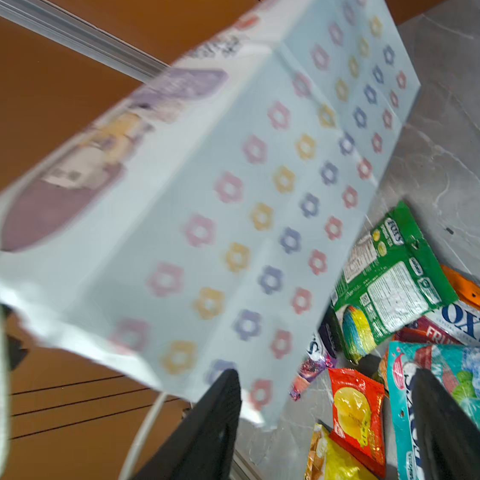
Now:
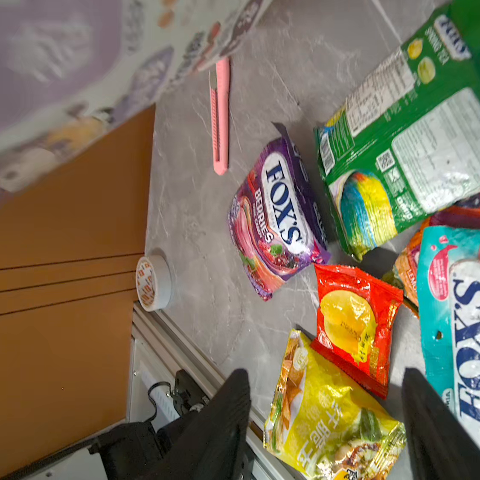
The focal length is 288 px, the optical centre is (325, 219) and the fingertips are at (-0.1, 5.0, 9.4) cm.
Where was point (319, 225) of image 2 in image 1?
[330, 339]
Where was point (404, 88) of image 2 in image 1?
[372, 258]
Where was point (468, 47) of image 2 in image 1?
[402, 237]
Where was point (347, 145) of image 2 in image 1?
[344, 288]
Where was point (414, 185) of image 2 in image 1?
[381, 315]
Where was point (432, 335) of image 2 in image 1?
[398, 414]
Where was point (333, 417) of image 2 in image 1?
out of view
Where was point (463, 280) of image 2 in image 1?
[408, 374]
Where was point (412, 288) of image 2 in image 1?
[386, 382]
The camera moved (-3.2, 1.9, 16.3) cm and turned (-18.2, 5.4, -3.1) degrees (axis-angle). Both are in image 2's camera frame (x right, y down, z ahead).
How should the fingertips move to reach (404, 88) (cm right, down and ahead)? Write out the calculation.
Match in image 1: (372, 258)
Lens distortion: small, but non-square pixels can throw off triangulation
Estimated depth: about 20.9 cm
Right of the camera: about 5.8 cm
Down from the camera: about -8.9 cm
Offset = (right, down, depth) - fingertips = (5.8, -8.9, 20.9) - (-0.1, 5.0, 9.4) = (5.9, -13.9, 11.5) cm
Between the fingers? no
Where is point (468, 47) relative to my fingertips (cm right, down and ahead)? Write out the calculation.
Match in image 1: (402, 237)
Lens distortion: small, but non-square pixels can throw off triangulation
Estimated depth: about 19.1 cm
Right of the camera: about 9.6 cm
Down from the camera: about -10.7 cm
Offset = (right, down, depth) - fingertips = (9.6, -10.7, 19.1) - (-0.1, 5.0, 9.4) = (9.7, -15.7, 9.7) cm
Between the fingers? no
